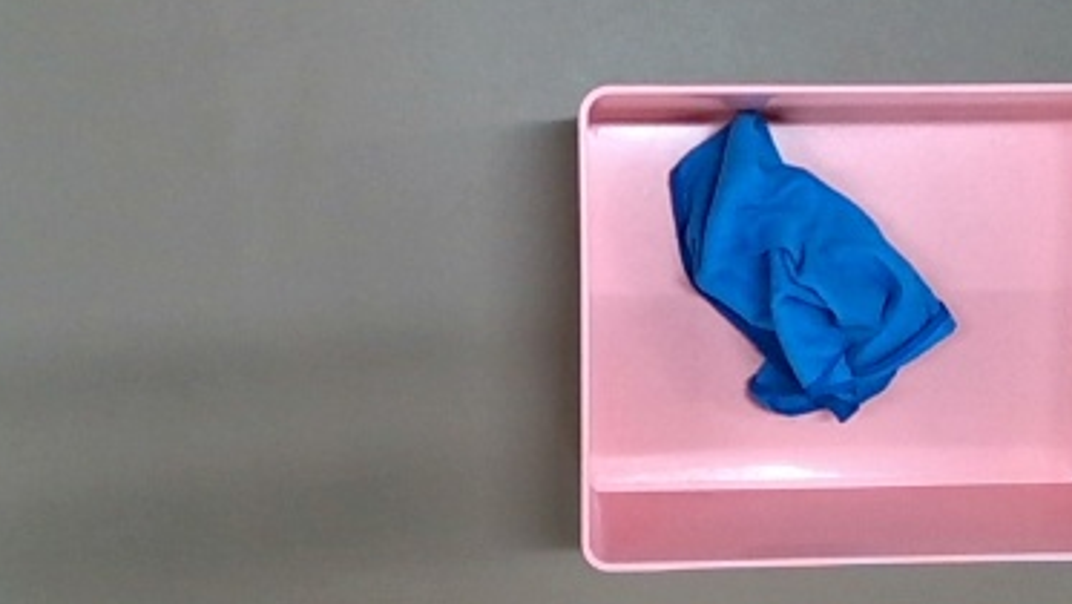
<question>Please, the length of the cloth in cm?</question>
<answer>Measured along its longest side, the cloth is about 16.9 cm.</answer>
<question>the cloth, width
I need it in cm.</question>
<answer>The width across the cloth works out to 9.5 cm.</answer>
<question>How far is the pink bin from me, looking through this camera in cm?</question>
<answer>The distance between the camera and the pink bin comes out to 60.8 cm.</answer>
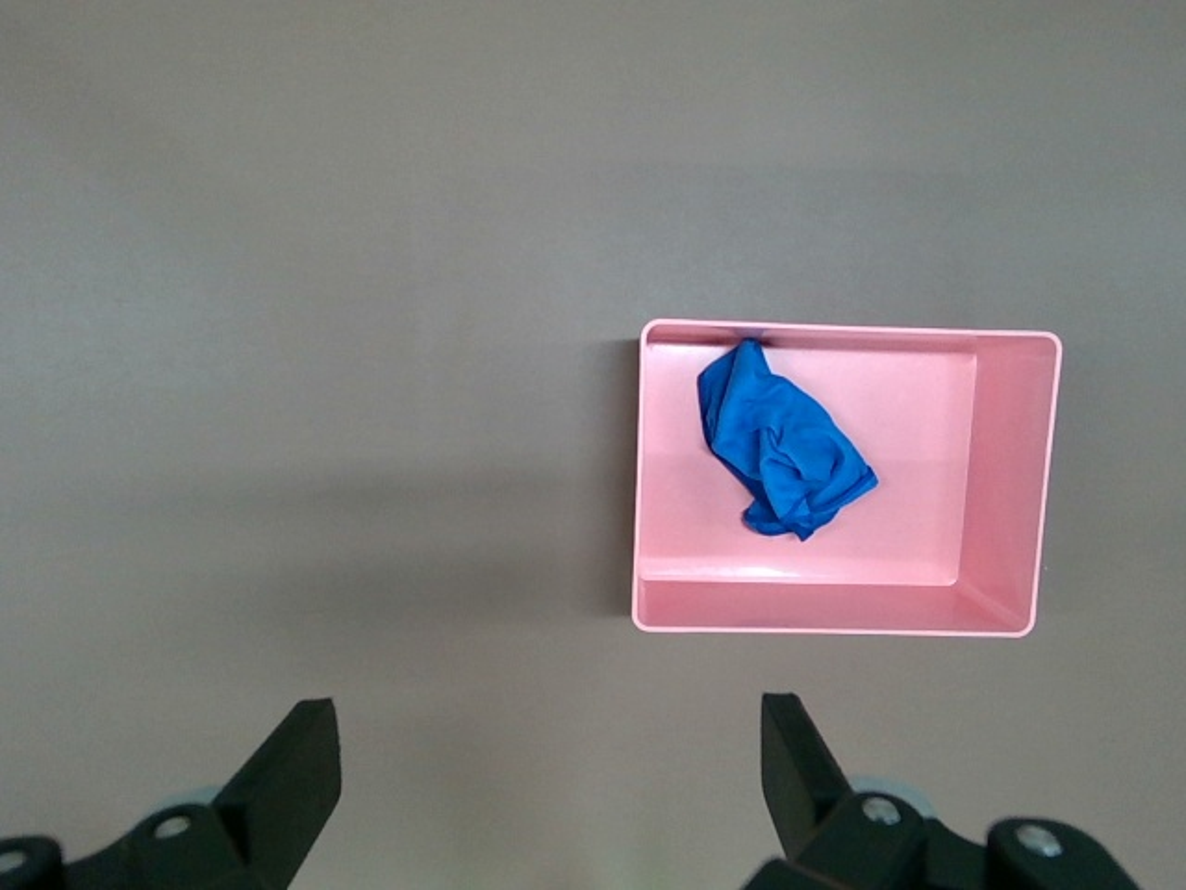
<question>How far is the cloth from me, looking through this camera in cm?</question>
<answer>The distance between the camera and the cloth comes out to 59.6 cm.</answer>
